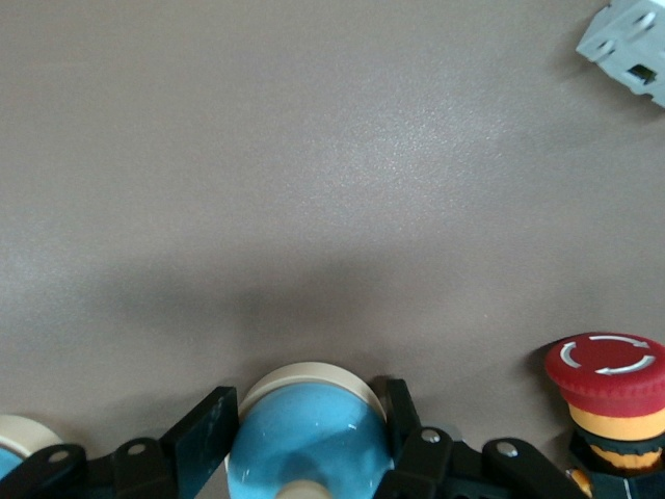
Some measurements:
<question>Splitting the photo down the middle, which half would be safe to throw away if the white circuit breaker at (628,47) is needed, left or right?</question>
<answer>left</answer>
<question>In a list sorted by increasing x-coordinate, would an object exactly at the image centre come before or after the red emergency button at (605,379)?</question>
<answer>before</answer>
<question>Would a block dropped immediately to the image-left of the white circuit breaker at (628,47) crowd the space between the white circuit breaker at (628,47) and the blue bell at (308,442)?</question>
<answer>yes</answer>
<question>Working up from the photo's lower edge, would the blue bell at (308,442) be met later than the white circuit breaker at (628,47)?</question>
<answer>no</answer>
